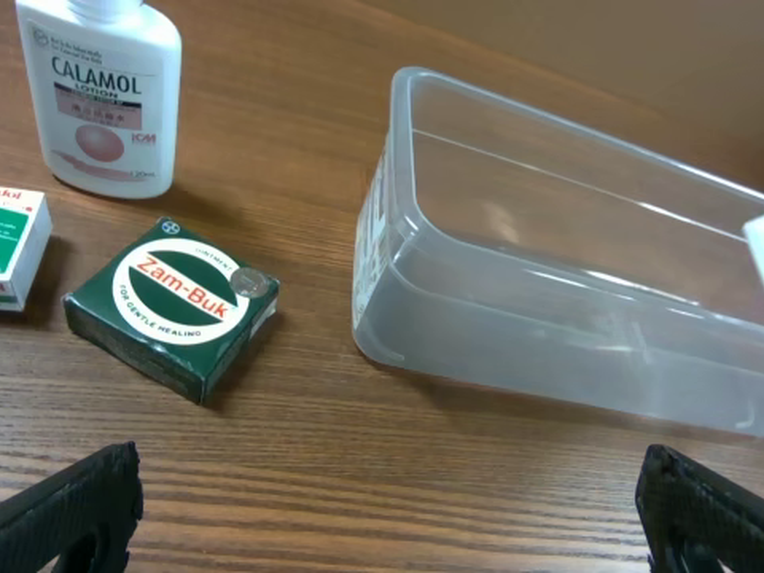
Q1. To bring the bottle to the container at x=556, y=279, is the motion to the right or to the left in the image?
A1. Right

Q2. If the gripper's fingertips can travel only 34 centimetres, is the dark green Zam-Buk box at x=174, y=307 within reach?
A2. Yes

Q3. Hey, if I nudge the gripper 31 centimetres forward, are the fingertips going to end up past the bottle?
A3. Yes

